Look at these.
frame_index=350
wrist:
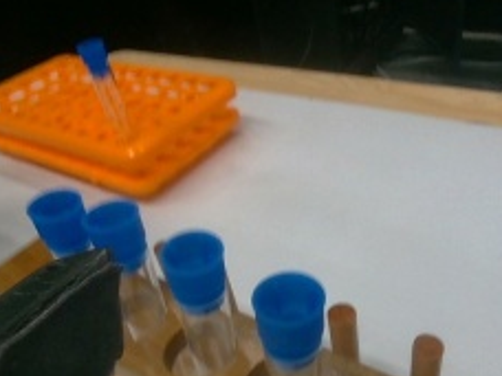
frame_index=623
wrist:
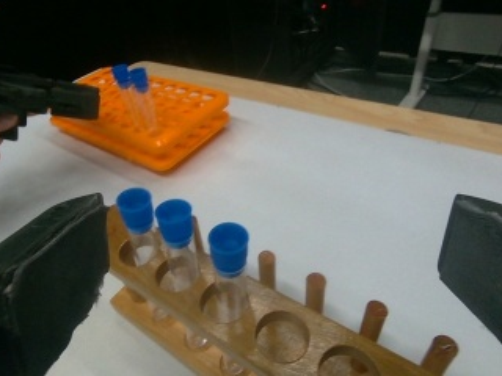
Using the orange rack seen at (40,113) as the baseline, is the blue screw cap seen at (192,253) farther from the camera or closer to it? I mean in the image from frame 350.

closer

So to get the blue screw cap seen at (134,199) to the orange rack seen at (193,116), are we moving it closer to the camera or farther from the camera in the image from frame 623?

farther

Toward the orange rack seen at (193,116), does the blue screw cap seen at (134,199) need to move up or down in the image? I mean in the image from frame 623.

up

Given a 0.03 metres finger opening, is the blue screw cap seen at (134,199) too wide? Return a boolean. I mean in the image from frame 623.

false

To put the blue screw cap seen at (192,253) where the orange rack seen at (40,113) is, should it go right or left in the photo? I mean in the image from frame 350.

left

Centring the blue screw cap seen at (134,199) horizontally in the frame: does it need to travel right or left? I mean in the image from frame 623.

right

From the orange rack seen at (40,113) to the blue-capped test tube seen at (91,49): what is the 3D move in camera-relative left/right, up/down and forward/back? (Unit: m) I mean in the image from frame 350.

right by 0.091 metres, up by 0.011 metres, back by 0.108 metres

